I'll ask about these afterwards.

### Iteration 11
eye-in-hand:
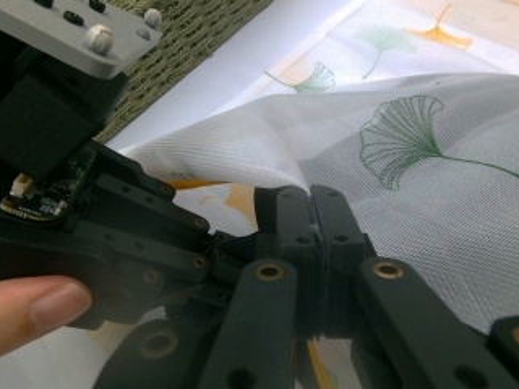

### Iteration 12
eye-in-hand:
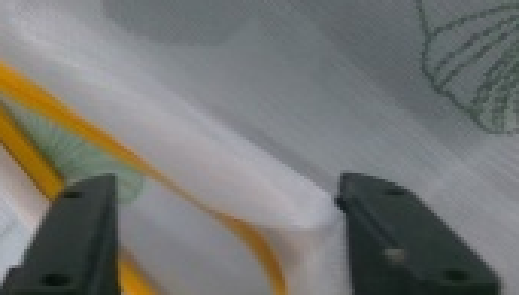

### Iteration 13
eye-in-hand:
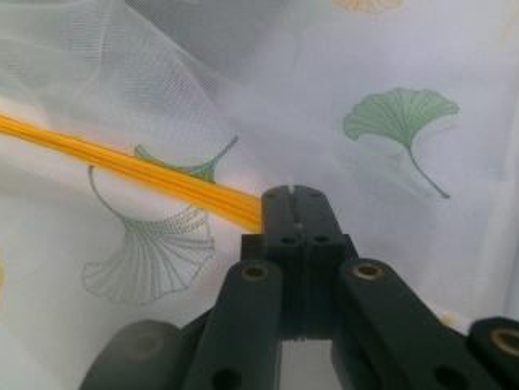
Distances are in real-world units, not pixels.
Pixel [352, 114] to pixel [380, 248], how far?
The vector from pixel [352, 114] to pixel [380, 248] has a length of 2.8 inches.
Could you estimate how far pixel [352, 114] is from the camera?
In this image, the depth of pixel [352, 114] is roughly 7.1 inches.
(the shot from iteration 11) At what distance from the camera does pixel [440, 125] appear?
Along the camera's viewing axis, pixel [440, 125] is 8.6 inches out.
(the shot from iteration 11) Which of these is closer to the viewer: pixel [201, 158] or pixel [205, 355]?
Between pixel [201, 158] and pixel [205, 355], the one that comes first in depth is pixel [205, 355].
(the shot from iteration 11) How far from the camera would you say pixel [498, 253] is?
Pixel [498, 253] sits 6.8 inches from the camera.
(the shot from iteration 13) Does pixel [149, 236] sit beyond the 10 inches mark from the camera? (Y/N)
N
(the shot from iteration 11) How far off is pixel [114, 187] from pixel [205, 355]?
Between pixel [205, 355] and pixel [114, 187], the distance is 3.7 inches.
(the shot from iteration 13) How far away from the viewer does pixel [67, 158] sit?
The camera's distance to pixel [67, 158] comes out to 5.8 inches.
